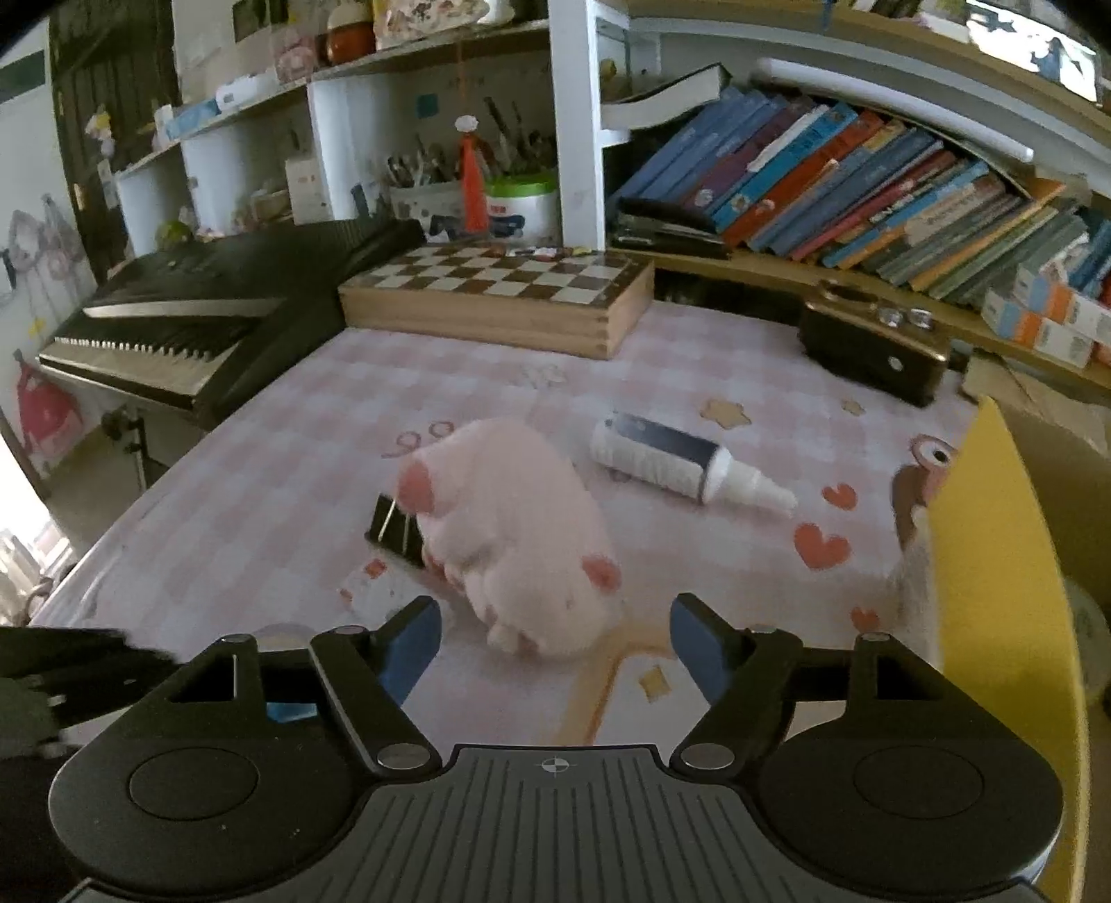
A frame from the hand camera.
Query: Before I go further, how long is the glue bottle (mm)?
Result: 121 millimeters.
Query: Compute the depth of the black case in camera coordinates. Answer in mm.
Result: 351 millimeters.
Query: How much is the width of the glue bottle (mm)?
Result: 33 millimeters.
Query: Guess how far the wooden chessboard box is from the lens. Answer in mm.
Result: 406 millimeters.
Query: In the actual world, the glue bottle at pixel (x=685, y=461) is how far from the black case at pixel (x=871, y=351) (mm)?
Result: 222 millimeters.
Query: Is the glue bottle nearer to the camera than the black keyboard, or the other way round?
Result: The glue bottle.
